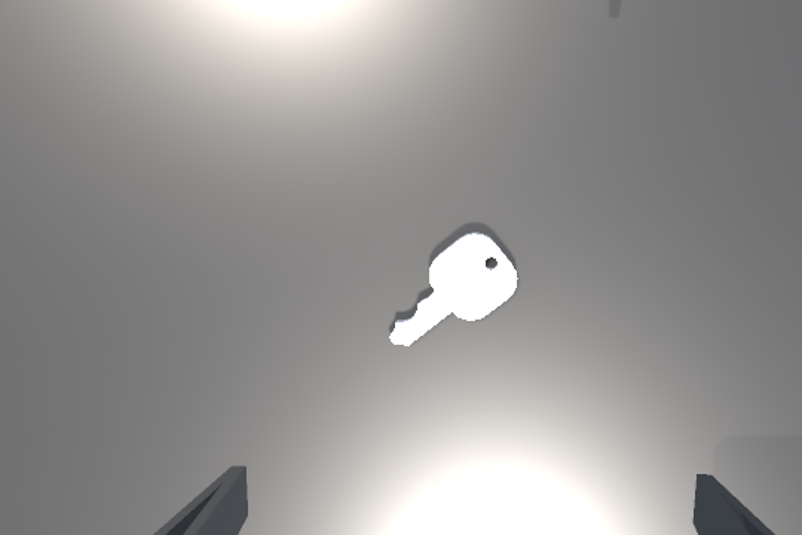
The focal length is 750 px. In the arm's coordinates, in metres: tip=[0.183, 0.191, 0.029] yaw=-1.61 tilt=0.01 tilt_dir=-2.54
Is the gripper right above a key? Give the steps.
Key: pixel (461, 286)
Spot straight below the gripper: (471, 335)
Error right in the picture ~ -0.004 m
Error up in the picture ~ 0.016 m
Picture right, in the arm's axes = (cos(yaw), sin(yaw)) = (cos(-1.61), sin(-1.61)) = (-0.039, -0.999)
Picture up, in the arm's axes = (-sin(yaw), cos(yaw)) = (0.999, -0.039)
Move = error right * picture right + error up * picture up = -0.004 * (-0.039, -0.999) + 0.016 * (0.999, -0.039) = (0.016, 0.003) m
New position = tip + move = (0.183, 0.191) + (0.016, 0.003) = (0.199, 0.194) m
Length of the move = sqrt(0.016**2 + 0.003**2) = 0.016 m
Lined up (within 0.02 m)? 0.016 < 0.02, so yes
